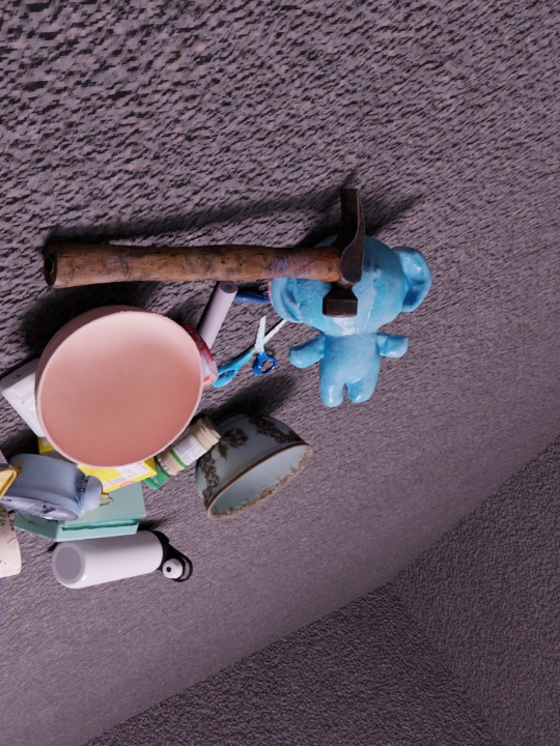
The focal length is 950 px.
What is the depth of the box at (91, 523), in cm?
113.1
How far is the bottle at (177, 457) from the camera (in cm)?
118.6
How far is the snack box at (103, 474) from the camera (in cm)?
102.9
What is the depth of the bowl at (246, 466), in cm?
123.7
